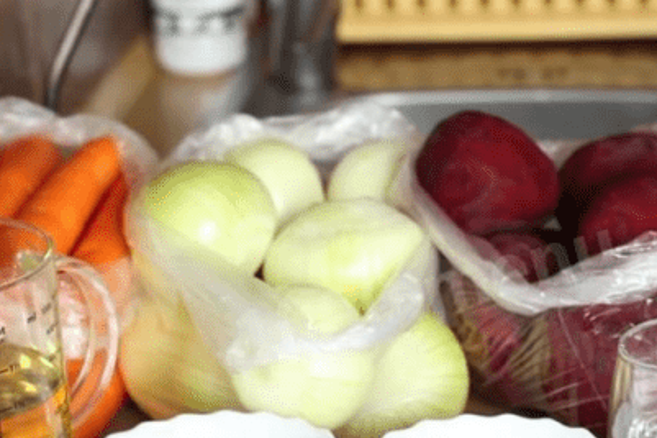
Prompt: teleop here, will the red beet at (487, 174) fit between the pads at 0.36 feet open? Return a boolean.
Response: true

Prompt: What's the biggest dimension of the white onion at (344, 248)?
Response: 0.3 feet

